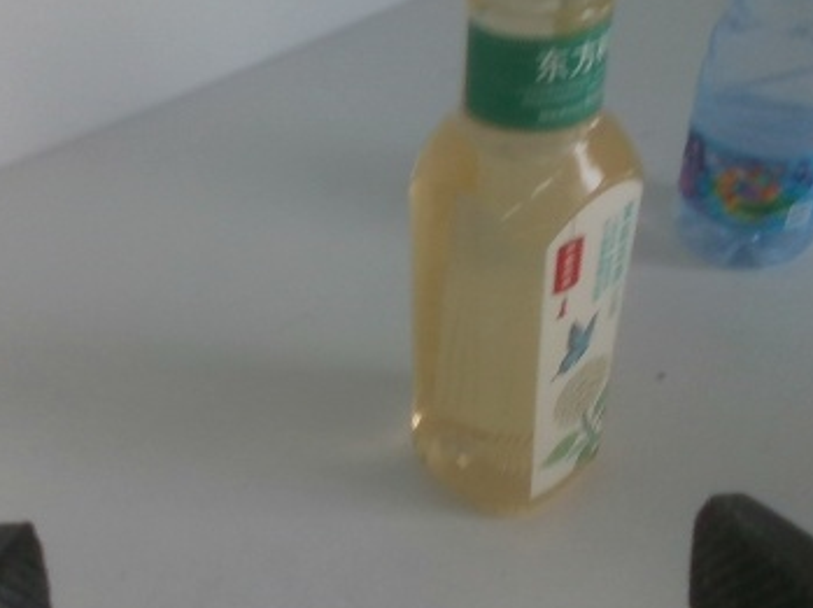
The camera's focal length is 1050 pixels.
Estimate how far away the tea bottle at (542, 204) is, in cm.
31.8
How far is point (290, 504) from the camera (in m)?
0.393
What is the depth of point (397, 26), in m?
0.693
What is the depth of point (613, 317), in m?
0.355
